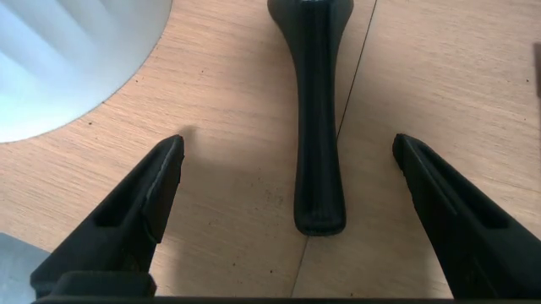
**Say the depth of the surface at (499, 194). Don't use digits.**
thirteen centimetres

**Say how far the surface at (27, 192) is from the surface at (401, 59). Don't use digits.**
twenty-two centimetres

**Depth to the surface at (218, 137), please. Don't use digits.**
fifteen centimetres

